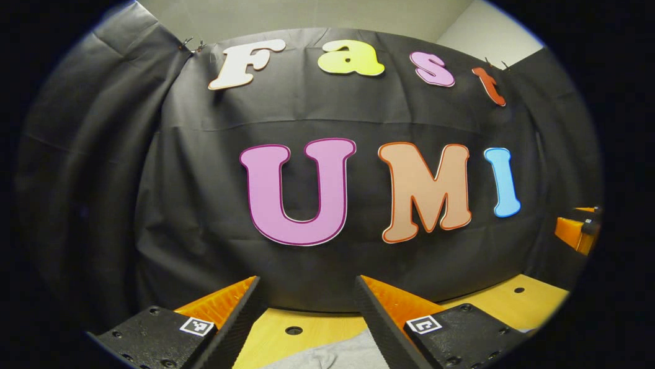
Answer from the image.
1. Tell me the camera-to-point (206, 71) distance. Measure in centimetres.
60.4 cm
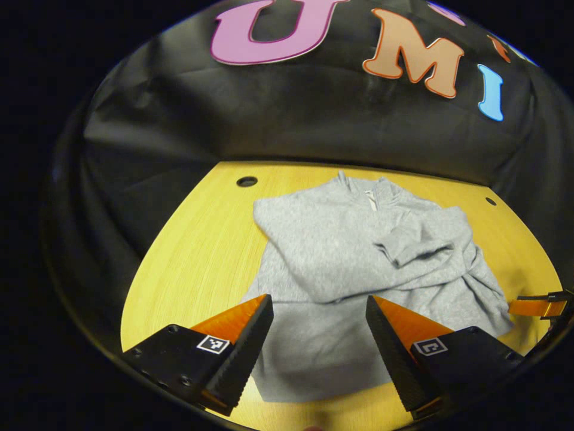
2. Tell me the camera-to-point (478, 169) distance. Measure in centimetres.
45.9 cm
